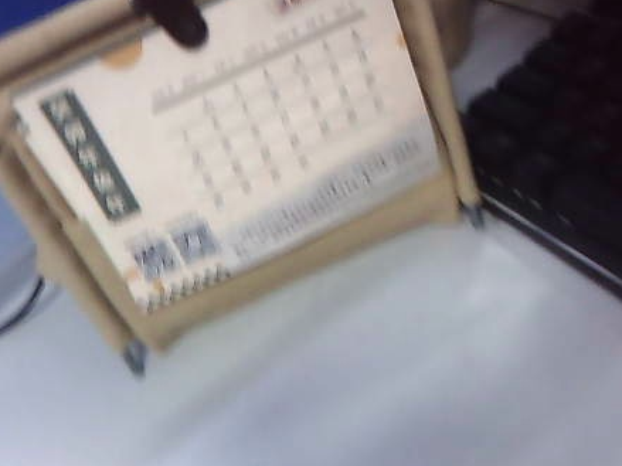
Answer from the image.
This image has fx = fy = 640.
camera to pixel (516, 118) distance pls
approximately 12.3 inches
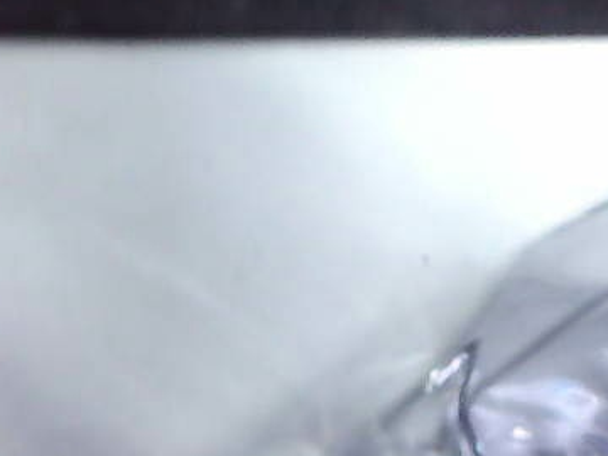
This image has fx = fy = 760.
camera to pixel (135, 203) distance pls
approximately 4.8 inches
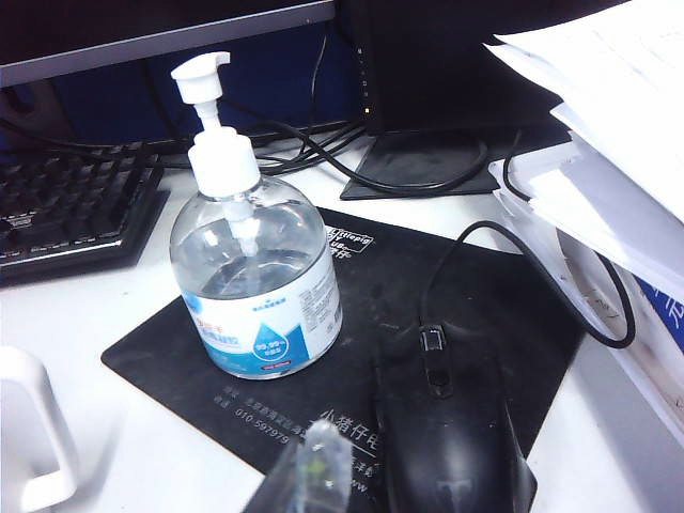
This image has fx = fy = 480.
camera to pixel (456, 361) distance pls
approximately 9.0 inches
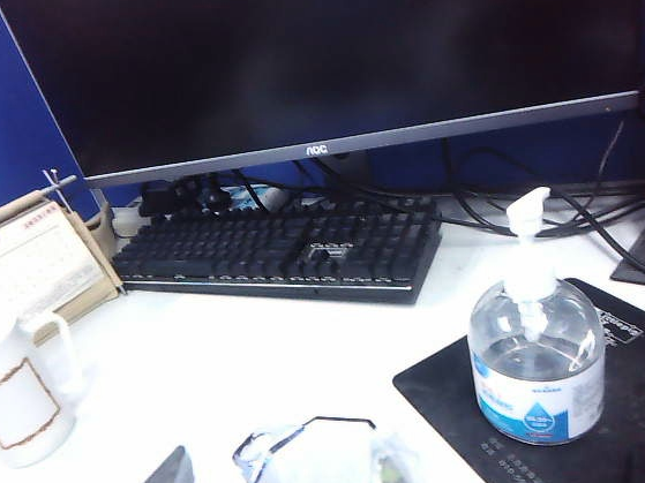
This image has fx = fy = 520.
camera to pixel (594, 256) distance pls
approximately 20.6 inches
